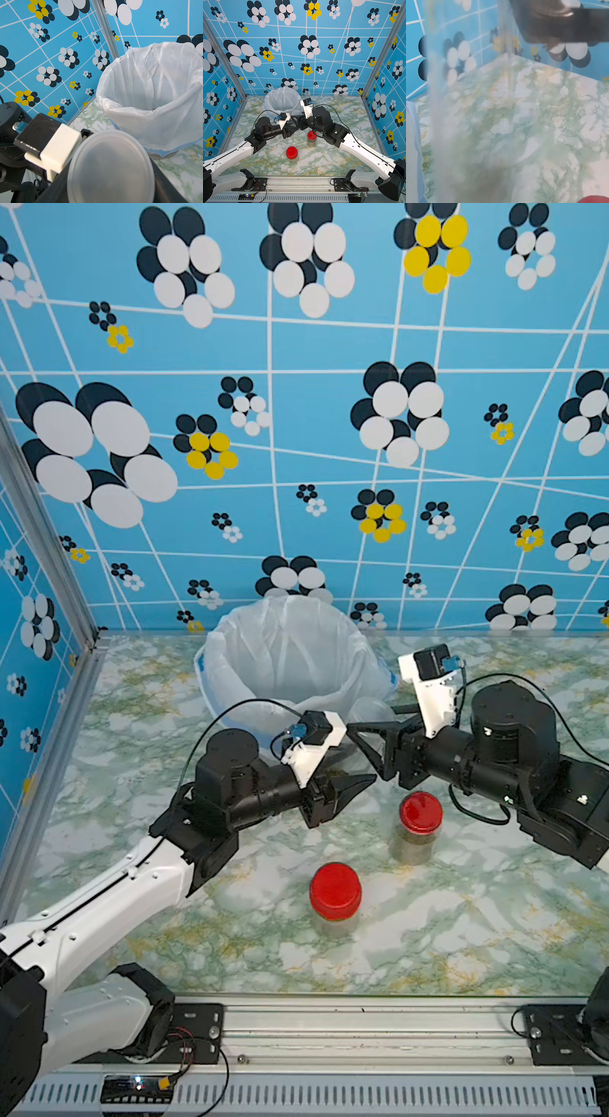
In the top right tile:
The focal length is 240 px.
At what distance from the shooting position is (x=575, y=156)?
438 mm

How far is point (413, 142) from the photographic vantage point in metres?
0.203

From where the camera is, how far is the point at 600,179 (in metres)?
0.407

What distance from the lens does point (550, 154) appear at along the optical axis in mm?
445

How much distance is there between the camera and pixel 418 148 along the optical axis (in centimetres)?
20.3

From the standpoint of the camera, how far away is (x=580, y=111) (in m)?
0.478

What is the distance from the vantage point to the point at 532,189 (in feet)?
1.369

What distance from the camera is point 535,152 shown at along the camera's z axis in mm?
448
